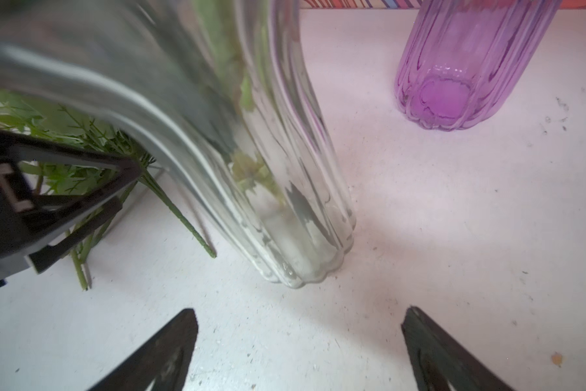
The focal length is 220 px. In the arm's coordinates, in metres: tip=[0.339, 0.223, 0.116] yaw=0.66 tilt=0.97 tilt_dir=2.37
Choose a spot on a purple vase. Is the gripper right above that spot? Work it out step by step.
Purple vase: pixel (474, 41)
Going straight down, the gripper lands at: (321, 319)
Gap right in the image: about 0.133 m
Gap up in the image: about 0.170 m
Image right, in the arm's axes = (cos(yaw), sin(yaw)) = (cos(0.66), sin(0.66)) = (0.790, 0.613)
Image up, in the arm's axes = (-sin(yaw), cos(yaw)) = (-0.613, 0.790)
Move = gap right * image right + gap up * image up = 0.133 * (0.790, 0.613) + 0.170 * (-0.613, 0.790) = (0.001, 0.216) m
Target = tip + move = (0.339, 0.223) + (0.001, 0.216) = (0.340, 0.439) m
Length of the move = sqrt(0.001^2 + 0.216^2) = 0.216 m
Lined up (within 0.02 m)? 0.216 >= 0.02, so no
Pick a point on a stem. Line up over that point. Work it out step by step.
Stem: pixel (168, 202)
Going straight down, the gripper lands at: (321, 319)
Gap right in the image: about -0.175 m
Gap up in the image: about 0.117 m
Image right, in the arm's axes = (cos(yaw), sin(yaw)) = (cos(0.66), sin(0.66)) = (0.790, 0.613)
Image up, in the arm's axes = (-sin(yaw), cos(yaw)) = (-0.613, 0.790)
Move = gap right * image right + gap up * image up = -0.175 * (0.790, 0.613) + 0.117 * (-0.613, 0.790) = (-0.210, -0.015) m
Target = tip + move = (0.339, 0.223) + (-0.210, -0.015) = (0.129, 0.208) m
Length of the move = sqrt((-0.210)^2 + (-0.015)^2) = 0.211 m
Lined up before moving (within 0.02 m)? 0.211 >= 0.02, so no
